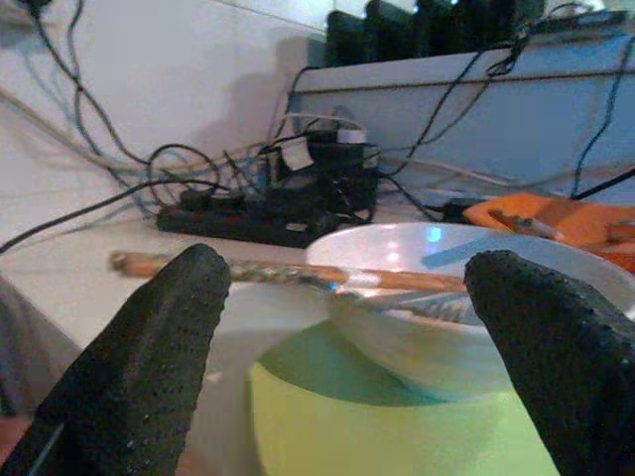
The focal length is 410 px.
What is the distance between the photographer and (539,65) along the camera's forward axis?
1.698 feet

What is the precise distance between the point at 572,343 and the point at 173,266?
0.078m

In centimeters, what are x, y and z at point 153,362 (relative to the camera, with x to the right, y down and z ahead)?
(-2.7, 2.0, 6.4)

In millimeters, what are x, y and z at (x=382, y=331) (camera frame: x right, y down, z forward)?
(27, 40, 171)

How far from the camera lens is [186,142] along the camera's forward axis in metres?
0.654

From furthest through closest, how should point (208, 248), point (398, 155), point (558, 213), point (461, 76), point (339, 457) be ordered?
point (398, 155)
point (461, 76)
point (558, 213)
point (339, 457)
point (208, 248)

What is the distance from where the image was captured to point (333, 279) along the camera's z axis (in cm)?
17.9

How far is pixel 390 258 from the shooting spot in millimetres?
290

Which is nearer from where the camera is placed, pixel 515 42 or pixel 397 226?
pixel 397 226

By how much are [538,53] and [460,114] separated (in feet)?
0.416

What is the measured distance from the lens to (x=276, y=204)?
48.4 cm

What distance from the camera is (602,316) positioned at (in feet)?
0.213

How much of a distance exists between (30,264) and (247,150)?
406 millimetres

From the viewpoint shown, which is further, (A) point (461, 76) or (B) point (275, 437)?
(A) point (461, 76)

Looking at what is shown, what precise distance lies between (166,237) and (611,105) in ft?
1.944

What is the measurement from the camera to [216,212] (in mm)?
541

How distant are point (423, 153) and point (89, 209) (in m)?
0.506

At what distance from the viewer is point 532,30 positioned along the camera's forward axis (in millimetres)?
477

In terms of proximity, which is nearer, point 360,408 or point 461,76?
point 360,408

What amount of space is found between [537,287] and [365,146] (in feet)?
1.973

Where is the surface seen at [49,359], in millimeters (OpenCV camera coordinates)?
(-240, 108, 353)

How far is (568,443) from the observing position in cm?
6.6

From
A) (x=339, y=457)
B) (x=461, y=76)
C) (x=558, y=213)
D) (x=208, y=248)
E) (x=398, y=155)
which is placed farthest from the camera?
(x=398, y=155)
